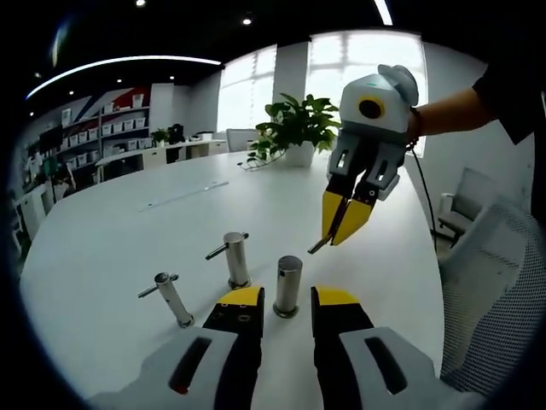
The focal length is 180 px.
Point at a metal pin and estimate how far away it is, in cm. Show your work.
Location: (288, 266)
Edges: (277, 285), (299, 288)
Span in the image = √((299 − 277)² + (288 − 285)²) = 22 px
Real span ≈ 1.8 cm
Distance from the camera = focal length × real span ÷ span in the image = 180 × 1.8 ÷ 22 = 14.7 cm
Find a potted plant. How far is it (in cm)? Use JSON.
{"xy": [299, 130], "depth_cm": 73.4}
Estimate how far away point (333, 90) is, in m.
2.129
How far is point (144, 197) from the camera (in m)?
0.400
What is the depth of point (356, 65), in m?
1.787
